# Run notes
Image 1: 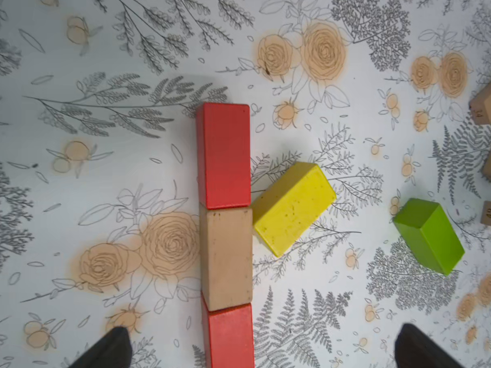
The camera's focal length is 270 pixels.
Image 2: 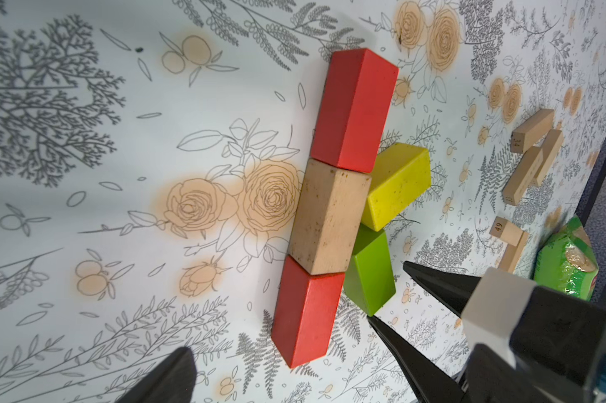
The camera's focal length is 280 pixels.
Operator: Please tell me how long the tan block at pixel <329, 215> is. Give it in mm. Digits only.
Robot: 59
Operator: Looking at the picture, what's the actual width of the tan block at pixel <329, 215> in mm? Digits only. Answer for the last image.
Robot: 39
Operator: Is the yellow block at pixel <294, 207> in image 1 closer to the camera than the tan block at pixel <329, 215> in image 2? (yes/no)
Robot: no
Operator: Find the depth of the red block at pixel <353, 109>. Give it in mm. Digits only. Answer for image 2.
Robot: 147
